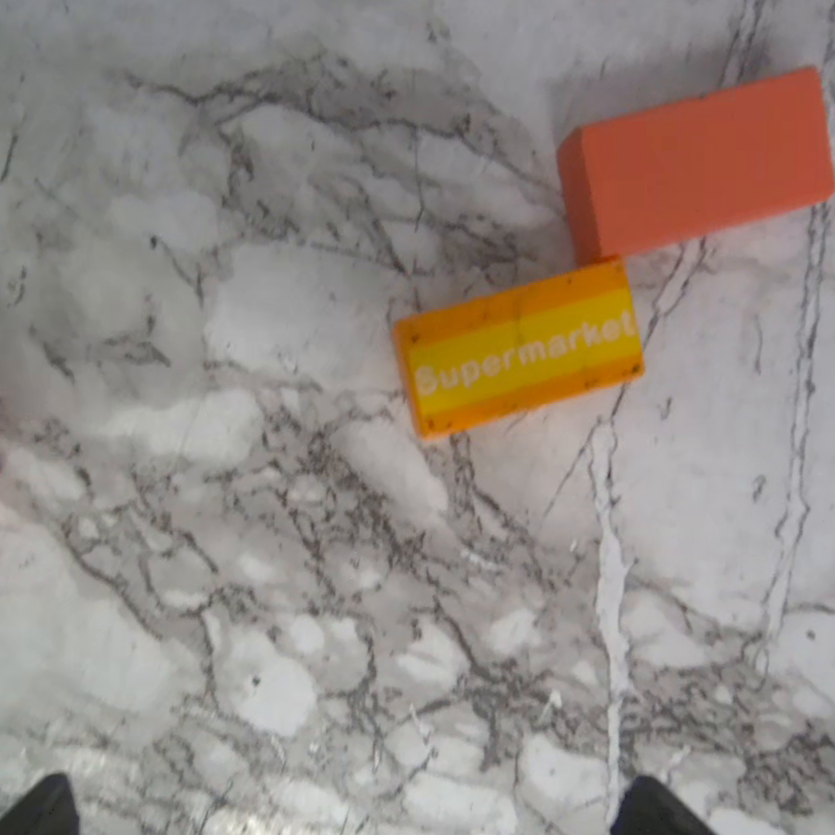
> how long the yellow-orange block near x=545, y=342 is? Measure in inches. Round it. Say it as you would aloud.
two inches
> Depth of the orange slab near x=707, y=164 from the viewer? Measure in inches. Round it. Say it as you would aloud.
six inches
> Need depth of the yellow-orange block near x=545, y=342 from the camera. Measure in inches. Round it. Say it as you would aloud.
six inches
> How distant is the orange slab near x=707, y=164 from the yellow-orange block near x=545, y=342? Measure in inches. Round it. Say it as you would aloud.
two inches
